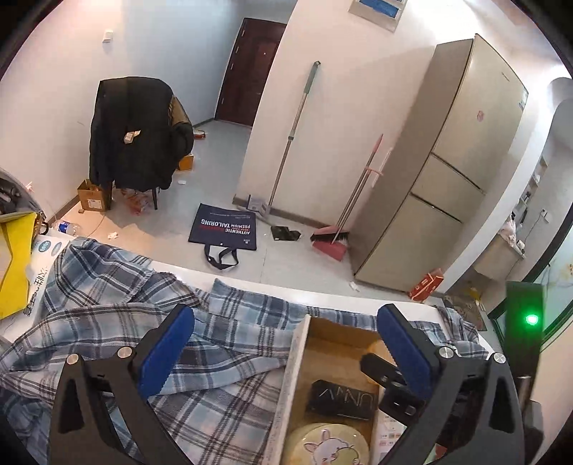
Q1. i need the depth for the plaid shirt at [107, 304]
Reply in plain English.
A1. About 15cm from the camera.

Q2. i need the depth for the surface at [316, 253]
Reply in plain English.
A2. About 153cm from the camera.

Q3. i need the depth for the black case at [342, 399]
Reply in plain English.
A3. About 17cm from the camera.

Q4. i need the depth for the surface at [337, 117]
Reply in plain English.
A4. About 121cm from the camera.

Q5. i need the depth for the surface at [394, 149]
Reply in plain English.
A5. About 125cm from the camera.

